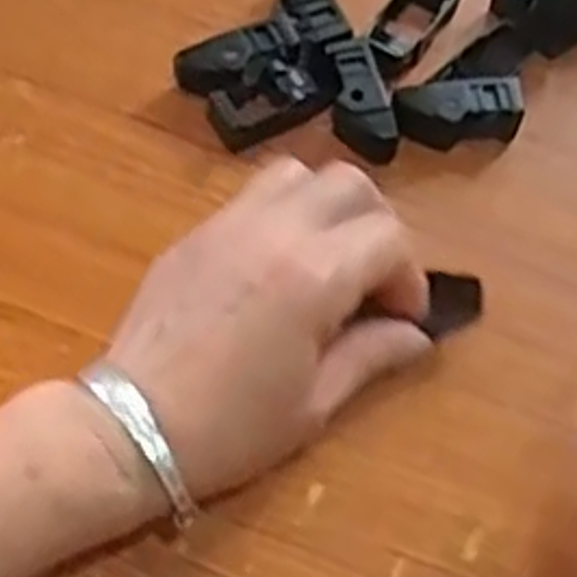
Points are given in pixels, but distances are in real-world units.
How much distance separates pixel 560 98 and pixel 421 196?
78 millimetres

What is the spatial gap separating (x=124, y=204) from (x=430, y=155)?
12.6 centimetres

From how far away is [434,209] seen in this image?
487 millimetres

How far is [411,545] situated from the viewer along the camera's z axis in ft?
1.394

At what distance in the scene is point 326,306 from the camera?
1.281 ft

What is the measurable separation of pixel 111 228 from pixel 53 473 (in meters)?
0.130

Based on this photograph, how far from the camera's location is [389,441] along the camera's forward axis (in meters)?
0.446

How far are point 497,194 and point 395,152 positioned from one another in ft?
0.144

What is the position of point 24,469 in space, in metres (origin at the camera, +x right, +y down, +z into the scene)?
(-0.079, 0.054, 0.361)

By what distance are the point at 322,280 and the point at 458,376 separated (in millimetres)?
93

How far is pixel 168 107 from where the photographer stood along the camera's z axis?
500 millimetres

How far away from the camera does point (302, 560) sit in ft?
1.376

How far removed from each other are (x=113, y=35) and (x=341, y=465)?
21.0 centimetres

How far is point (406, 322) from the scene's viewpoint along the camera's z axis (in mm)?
439

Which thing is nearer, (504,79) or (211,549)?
(211,549)

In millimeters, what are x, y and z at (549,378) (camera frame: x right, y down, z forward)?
(96, 33, 457)

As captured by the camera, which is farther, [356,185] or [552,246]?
[552,246]

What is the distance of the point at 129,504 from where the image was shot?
37.8 centimetres

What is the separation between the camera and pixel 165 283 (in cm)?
40.8

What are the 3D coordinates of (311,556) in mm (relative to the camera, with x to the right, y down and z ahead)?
(8, 92, 420)
